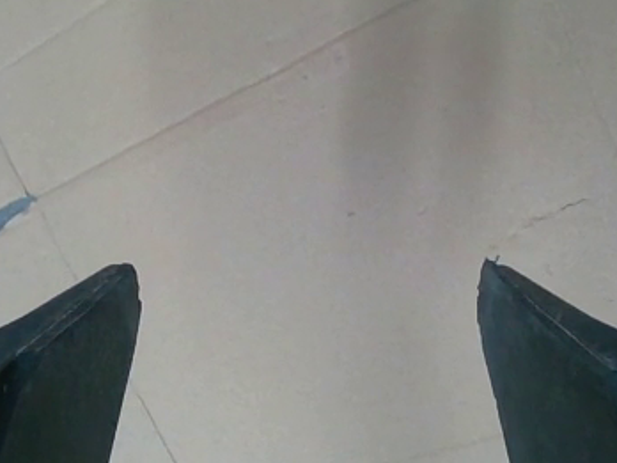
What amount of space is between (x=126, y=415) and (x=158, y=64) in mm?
181

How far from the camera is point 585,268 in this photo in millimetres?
269

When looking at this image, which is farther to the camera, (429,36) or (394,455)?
(394,455)

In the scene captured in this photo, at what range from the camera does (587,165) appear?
0.26 metres

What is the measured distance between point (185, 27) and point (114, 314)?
0.19 meters

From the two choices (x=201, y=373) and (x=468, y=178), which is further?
(x=201, y=373)

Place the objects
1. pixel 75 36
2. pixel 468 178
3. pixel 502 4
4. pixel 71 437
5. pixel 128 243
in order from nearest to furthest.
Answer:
pixel 71 437, pixel 502 4, pixel 468 178, pixel 75 36, pixel 128 243

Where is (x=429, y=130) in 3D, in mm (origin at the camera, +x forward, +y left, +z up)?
(272, -48, 40)

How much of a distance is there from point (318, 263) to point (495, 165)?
86 millimetres

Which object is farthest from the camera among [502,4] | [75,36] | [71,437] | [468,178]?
[75,36]

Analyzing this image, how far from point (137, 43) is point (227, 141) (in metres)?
0.06

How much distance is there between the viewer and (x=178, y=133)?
1.005 feet

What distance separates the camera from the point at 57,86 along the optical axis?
12.56 inches

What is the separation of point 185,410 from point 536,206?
197 millimetres

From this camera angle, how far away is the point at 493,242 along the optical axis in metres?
0.28

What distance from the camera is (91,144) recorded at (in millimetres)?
322

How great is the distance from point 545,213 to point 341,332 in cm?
10.2

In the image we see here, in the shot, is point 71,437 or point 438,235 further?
point 438,235

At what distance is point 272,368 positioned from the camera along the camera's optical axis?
0.33 meters

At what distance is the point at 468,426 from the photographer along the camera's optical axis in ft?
1.00

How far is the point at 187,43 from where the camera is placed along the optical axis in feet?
0.96

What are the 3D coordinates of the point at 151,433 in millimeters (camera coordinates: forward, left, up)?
(363, 80, -103)

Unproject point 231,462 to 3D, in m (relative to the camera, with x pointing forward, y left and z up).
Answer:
(0.352, 0.038, -0.114)
